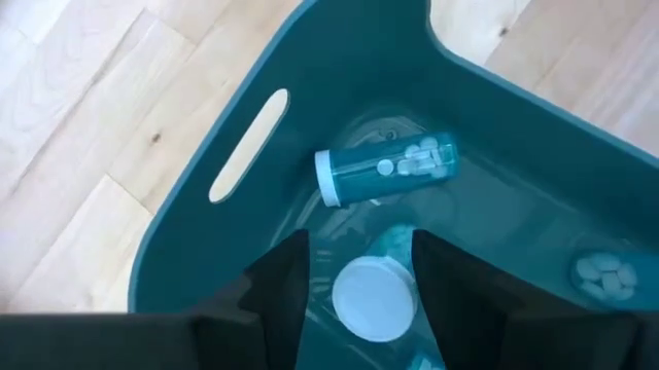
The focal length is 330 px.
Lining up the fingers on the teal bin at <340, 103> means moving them 0.3 inches left and 1.6 inches up.
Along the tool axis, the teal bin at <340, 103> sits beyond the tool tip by 2.3 inches.
